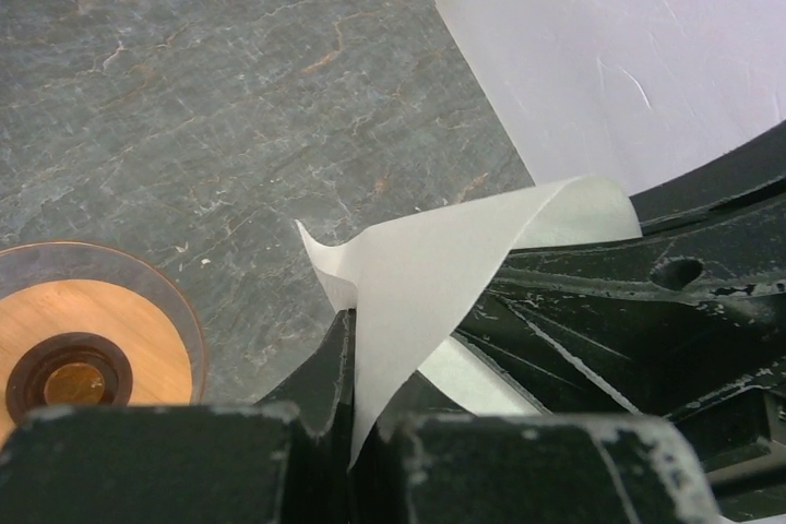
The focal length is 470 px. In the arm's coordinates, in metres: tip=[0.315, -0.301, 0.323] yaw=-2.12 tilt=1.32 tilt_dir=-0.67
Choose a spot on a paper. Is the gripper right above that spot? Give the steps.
Paper: at (409, 273)
Where the gripper would land: (358, 321)
Error right in the picture: about -0.006 m, ignoring height (the point only appears right of the landing spot because of the viewpoint)
Error up in the picture: about 0.000 m
Picture right, in the arm's axes = (cos(yaw), sin(yaw)) = (cos(-2.12), sin(-2.12)) = (-0.522, -0.853)
Picture up, in the arm's axes = (-sin(yaw), cos(yaw)) = (0.853, -0.522)
Move = error right * picture right + error up * picture up = -0.006 * (-0.522, -0.853) + 0.000 * (0.853, -0.522) = (0.003, 0.005) m
Target = tip + move = (0.315, -0.301) + (0.003, 0.005) = (0.318, -0.296) m
Length of the move = sqrt(0.003^2 + 0.005^2) = 0.006 m
Lined up (within 0.02 m)? 0.006 < 0.02, so yes
